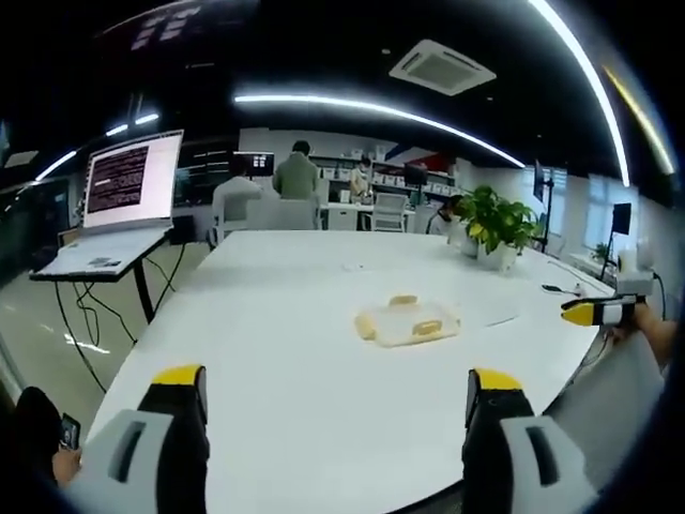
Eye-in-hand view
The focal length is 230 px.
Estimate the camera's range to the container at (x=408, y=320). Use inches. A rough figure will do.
around 15 inches
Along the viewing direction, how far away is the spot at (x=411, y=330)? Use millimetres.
around 361 millimetres
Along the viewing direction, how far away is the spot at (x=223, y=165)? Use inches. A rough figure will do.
around 170 inches
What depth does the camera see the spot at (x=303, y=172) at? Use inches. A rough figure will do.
around 101 inches
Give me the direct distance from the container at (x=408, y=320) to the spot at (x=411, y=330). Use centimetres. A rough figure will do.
around 3 centimetres
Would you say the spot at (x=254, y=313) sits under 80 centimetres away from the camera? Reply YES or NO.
YES
